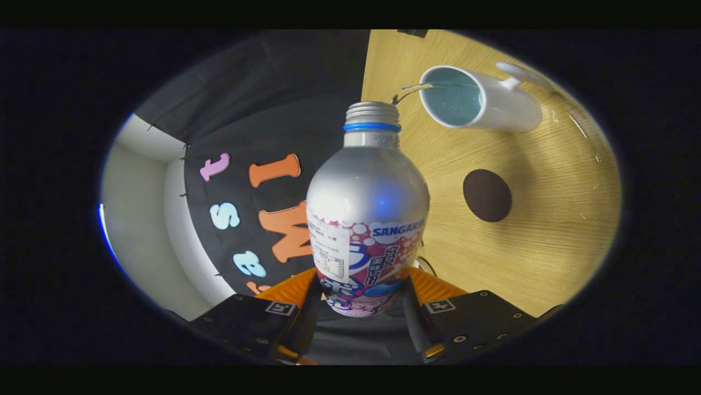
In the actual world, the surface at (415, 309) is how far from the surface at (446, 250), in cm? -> 29.8 cm
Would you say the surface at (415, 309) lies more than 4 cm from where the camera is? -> yes
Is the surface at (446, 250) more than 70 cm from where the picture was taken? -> no
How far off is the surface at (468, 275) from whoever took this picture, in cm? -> 25.3 cm
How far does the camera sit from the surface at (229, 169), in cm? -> 74.8 cm
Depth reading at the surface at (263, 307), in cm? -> 6.5 cm
